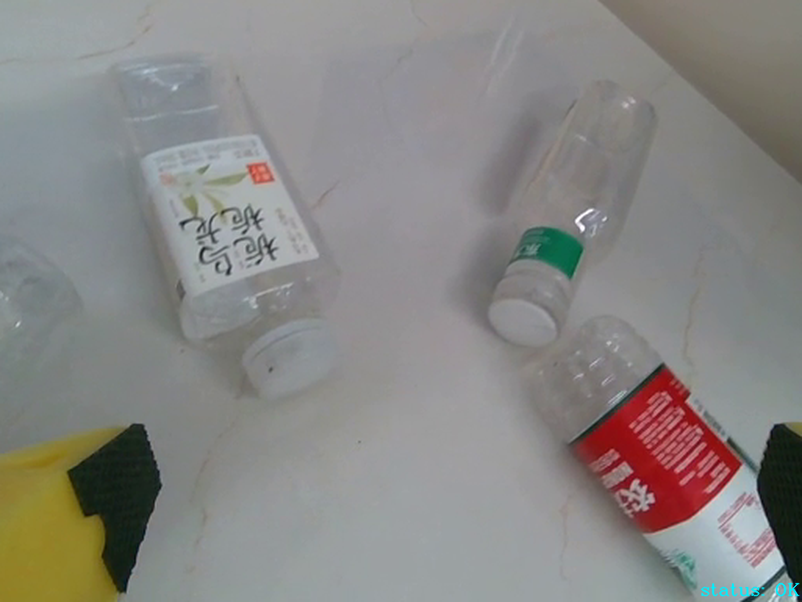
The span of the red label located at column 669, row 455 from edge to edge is 0.053 metres.
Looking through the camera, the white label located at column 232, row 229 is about 0.276 metres away.
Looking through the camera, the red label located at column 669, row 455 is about 0.268 metres away.
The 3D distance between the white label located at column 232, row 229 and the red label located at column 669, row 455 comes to 0.219 metres.
